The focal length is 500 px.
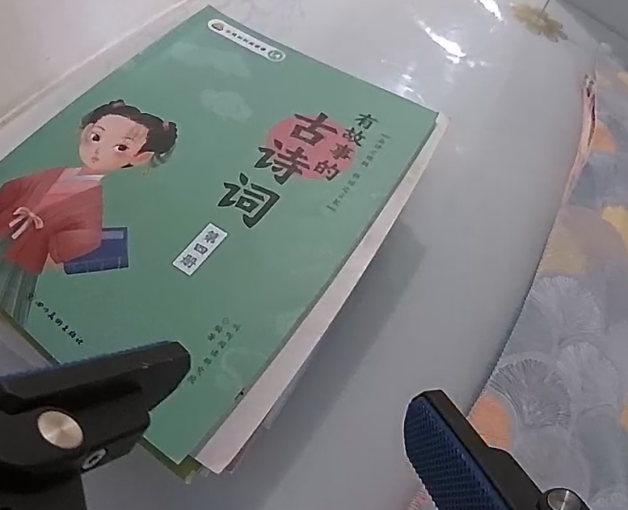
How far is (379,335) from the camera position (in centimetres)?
27.3

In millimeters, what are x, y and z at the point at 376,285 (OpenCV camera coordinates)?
(37, 18, 290)

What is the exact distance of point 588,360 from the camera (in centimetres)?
27.3

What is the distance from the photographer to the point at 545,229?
0.34 metres

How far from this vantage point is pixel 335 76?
29.9 cm

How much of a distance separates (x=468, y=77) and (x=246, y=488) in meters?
0.37

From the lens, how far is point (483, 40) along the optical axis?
45.9 centimetres

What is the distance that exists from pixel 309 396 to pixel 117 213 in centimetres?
13.4

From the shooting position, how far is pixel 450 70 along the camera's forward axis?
42.1 cm

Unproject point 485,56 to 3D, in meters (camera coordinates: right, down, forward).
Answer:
(0.176, -0.186, 0.443)

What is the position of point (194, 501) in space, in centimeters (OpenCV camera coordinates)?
(-5.3, 12.2, 22.0)

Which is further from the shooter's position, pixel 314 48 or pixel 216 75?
pixel 314 48

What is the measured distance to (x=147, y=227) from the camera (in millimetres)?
228

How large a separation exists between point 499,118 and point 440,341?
215mm

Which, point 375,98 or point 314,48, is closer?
point 375,98

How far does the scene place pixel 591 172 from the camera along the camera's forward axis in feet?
1.20

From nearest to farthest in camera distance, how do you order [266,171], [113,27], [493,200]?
[266,171]
[493,200]
[113,27]

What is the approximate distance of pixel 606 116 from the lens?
413mm

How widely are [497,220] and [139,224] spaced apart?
237 mm

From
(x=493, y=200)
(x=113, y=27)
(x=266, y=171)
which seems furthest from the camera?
(x=113, y=27)

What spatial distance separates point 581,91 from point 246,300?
0.42m

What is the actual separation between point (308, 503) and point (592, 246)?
25.7 centimetres
